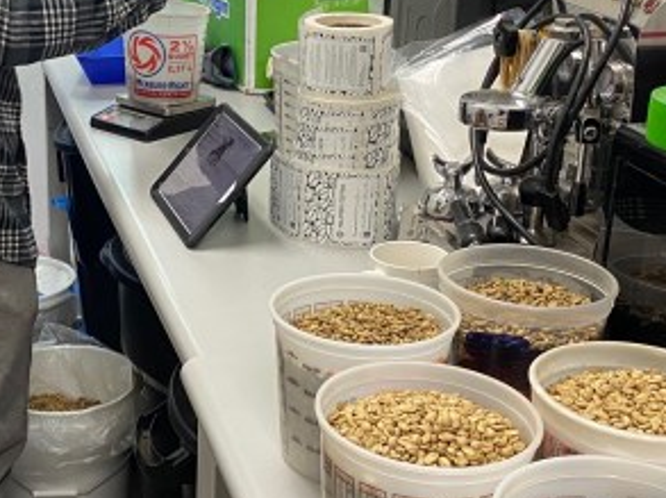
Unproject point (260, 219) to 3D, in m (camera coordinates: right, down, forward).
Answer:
(-0.11, -0.04, 1.71)

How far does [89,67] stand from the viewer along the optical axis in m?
2.55

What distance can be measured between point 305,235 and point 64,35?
1.39ft

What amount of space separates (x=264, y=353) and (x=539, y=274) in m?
0.32

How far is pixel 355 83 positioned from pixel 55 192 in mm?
1886

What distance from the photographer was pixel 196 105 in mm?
2211

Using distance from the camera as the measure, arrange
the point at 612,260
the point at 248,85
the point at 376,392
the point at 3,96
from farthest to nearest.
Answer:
the point at 248,85, the point at 3,96, the point at 612,260, the point at 376,392

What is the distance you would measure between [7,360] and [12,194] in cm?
27

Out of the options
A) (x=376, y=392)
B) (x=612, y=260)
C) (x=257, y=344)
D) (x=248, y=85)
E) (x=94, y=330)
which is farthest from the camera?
(x=94, y=330)

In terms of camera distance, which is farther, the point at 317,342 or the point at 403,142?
the point at 403,142

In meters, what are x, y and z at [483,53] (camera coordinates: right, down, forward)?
(0.20, -0.27, 1.63)

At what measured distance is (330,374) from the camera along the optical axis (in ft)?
3.25

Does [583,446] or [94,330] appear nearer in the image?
[583,446]

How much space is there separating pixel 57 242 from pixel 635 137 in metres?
2.43

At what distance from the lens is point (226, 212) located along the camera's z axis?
5.49 feet

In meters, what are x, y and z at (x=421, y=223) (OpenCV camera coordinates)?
(0.11, -0.03, 1.50)

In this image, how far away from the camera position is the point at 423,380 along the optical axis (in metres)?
0.96

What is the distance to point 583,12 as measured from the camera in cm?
131

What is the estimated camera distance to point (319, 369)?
1.00 m

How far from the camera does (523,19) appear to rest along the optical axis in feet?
4.54

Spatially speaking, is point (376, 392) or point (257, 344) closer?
point (376, 392)

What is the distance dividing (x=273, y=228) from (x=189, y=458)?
53 centimetres

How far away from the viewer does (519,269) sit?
118 cm
